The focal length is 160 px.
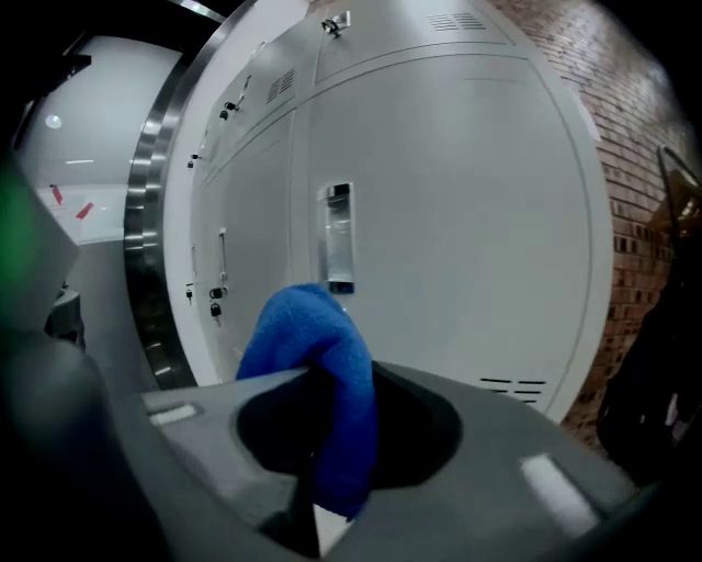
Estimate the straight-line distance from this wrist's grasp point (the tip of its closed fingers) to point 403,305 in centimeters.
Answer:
6.7

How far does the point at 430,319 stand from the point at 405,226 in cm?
8.0

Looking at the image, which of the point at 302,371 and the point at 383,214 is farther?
the point at 383,214

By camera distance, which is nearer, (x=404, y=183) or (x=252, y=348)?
(x=252, y=348)

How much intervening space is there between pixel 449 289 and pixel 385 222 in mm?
75

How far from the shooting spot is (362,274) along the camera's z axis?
0.15 m

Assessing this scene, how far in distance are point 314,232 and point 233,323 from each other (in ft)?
0.97

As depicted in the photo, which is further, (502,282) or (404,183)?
(404,183)

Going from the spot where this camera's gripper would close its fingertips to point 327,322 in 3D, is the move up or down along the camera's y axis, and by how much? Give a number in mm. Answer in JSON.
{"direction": "up", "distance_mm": 30}

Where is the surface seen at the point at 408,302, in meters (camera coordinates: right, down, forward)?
(0.048, 0.019, 0.135)

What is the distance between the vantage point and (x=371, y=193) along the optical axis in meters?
0.14

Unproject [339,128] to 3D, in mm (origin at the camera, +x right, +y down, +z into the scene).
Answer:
(-13, -159, 139)

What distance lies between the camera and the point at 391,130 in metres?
0.12

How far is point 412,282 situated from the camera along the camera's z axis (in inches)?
5.18

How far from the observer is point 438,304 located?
0.12m

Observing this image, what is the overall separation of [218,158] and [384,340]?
1.727 ft

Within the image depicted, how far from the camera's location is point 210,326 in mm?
415

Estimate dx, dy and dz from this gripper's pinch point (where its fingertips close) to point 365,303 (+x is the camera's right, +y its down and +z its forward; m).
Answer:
(0.020, -0.030, 0.048)

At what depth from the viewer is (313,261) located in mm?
177

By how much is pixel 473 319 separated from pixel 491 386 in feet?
0.24

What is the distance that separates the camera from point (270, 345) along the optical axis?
85 millimetres

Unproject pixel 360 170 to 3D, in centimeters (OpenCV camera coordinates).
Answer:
(0.8, -10.1, 13.7)

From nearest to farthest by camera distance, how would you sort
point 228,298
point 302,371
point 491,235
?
point 302,371
point 491,235
point 228,298

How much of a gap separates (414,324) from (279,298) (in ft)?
0.36

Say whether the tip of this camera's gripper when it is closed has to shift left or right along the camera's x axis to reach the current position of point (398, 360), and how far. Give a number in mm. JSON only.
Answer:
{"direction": "right", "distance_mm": 52}

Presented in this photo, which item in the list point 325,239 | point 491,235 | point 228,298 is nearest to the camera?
point 491,235

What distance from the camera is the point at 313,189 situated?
0.539ft
